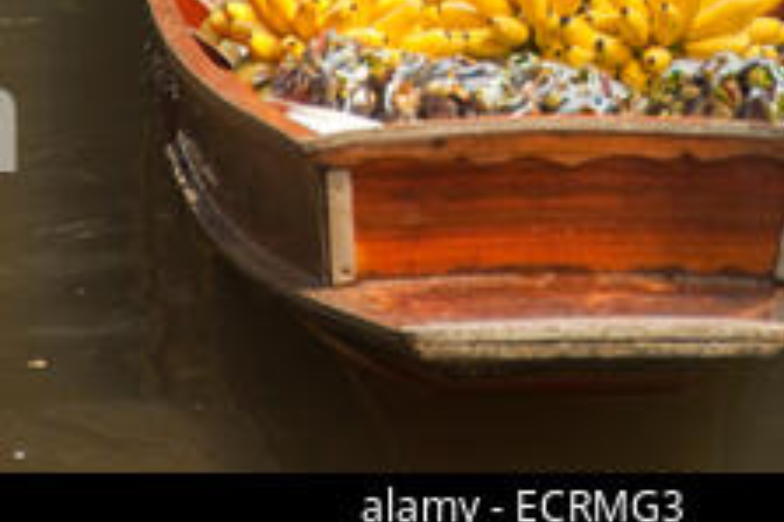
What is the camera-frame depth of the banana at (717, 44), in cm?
934.4
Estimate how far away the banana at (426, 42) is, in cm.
959.4
